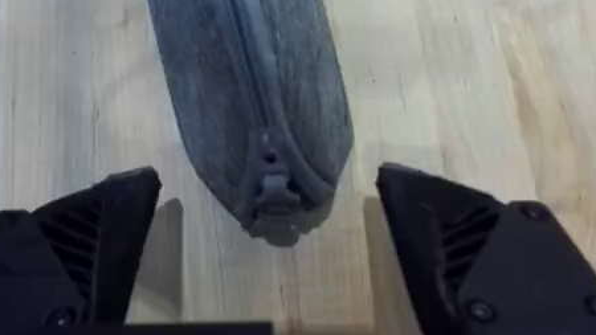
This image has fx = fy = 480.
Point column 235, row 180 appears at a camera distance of 20 centimetres.
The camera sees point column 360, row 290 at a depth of 25 centimetres.
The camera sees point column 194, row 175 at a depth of 25 centimetres.
